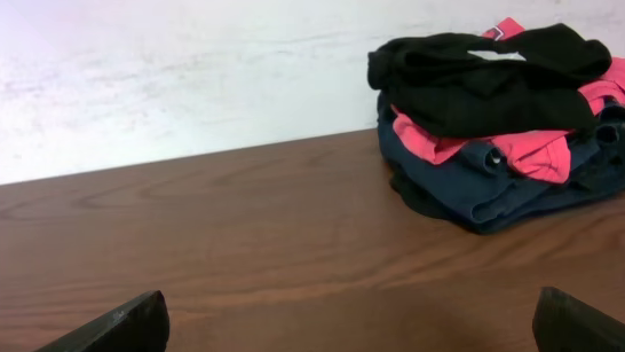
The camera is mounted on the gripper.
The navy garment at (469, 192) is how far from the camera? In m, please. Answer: 0.346
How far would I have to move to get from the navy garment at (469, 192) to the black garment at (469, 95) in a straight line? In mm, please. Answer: 88
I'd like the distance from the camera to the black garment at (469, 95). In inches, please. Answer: 13.4
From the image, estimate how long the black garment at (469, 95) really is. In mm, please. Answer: 215
